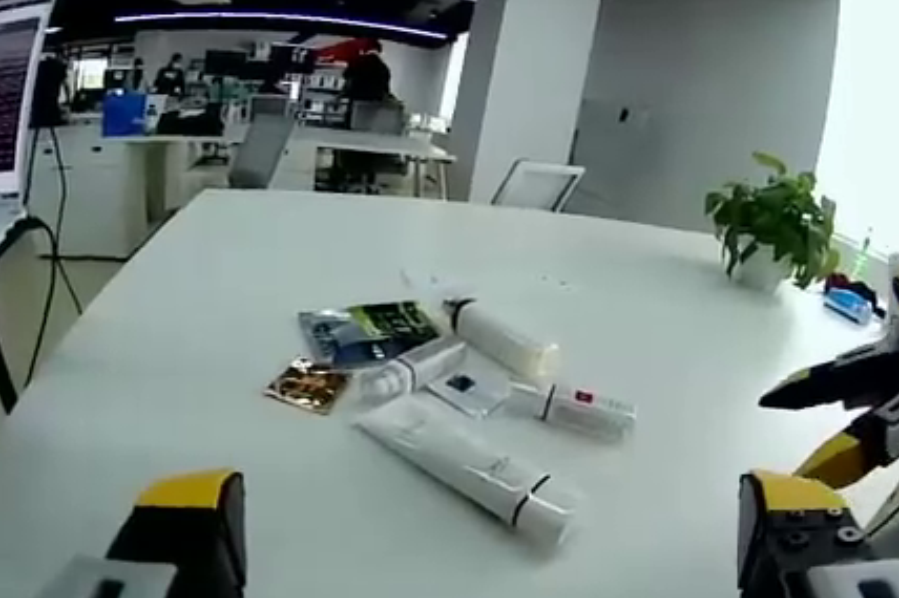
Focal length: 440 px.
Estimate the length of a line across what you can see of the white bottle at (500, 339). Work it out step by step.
True size ≈ 14.1 cm
Opposite edges: (448, 310), (555, 369)
Apparent size = √((555 - 448)² + (369 - 310)²) = 122 px
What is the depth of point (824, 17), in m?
1.79
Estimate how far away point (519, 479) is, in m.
0.28
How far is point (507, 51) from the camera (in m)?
2.69
